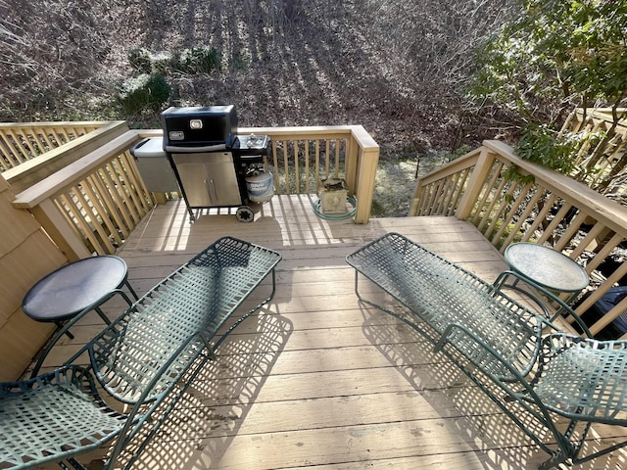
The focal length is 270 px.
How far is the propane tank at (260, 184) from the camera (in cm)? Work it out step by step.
Edge pixels: (260, 170), (260, 203)
Actual size ≈ 31.2 cm
Size in the image = 203 − 170 = 33 px
Distance from the camera = focal length × actual size ÷ size in the image = 270 × 31.2 ÷ 33 = 255.3 cm
